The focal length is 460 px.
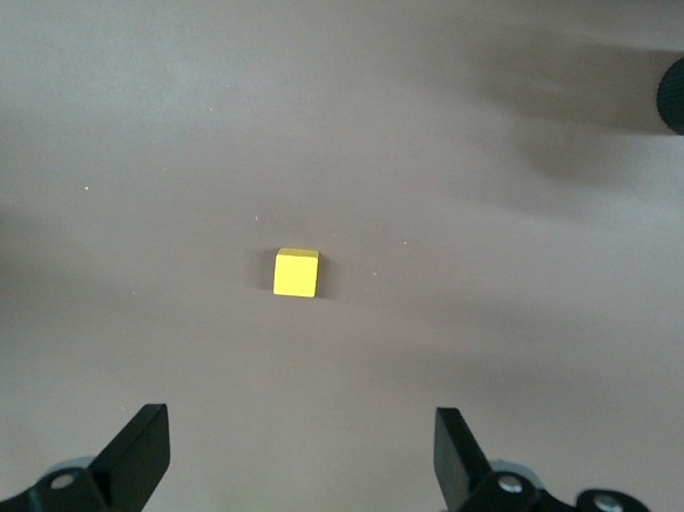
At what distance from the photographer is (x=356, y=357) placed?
0.616 metres

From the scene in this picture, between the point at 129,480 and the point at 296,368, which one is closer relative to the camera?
the point at 129,480

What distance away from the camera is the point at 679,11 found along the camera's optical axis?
52.7cm

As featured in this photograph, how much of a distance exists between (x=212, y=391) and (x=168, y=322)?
4.52 inches

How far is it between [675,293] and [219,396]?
2.048 ft

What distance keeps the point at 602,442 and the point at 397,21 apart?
626mm

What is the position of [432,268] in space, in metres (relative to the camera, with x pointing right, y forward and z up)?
(0.117, 0.591, -0.017)

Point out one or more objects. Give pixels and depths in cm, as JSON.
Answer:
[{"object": "block", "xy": [296, 273], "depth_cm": 54.3}]

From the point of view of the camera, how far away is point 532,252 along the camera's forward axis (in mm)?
585

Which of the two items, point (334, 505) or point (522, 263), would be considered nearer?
point (522, 263)

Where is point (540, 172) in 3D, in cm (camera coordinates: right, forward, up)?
(24.7, 56.5, 10.4)

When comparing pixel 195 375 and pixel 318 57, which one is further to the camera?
pixel 195 375

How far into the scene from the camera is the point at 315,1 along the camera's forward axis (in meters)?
0.529

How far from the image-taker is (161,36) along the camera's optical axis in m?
0.538

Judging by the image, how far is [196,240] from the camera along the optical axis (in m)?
0.587

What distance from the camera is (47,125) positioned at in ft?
1.836

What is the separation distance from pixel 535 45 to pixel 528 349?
0.385 m

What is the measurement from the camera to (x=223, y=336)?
613 millimetres
